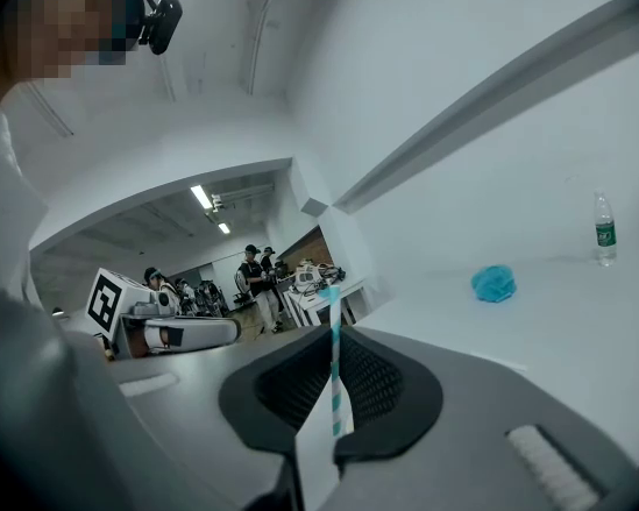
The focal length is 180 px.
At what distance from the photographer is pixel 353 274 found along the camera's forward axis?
1.643 metres

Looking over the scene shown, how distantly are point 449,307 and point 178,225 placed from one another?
6083 millimetres

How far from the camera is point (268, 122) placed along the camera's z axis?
1606mm

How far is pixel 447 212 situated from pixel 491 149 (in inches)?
15.82

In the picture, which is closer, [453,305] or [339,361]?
[339,361]

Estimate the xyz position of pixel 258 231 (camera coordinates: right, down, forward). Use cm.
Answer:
(-201.0, -78.9, 568.2)

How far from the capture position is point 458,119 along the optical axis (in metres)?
0.546

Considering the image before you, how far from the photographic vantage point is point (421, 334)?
0.458 meters

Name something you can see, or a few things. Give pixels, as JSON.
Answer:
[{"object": "bottle", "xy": [603, 227]}, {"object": "straw", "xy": [338, 384]}]

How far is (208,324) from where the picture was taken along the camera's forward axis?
16.6 cm

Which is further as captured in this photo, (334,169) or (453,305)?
(334,169)

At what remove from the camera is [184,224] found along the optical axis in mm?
4624

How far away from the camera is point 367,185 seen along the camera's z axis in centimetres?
132.0

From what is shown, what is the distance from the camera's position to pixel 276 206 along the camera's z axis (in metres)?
3.955

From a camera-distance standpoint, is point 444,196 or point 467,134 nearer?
point 467,134

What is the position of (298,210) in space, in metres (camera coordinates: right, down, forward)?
(-0.346, -0.731, 2.782)

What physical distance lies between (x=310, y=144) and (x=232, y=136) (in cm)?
80.7

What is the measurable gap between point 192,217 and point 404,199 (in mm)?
5706
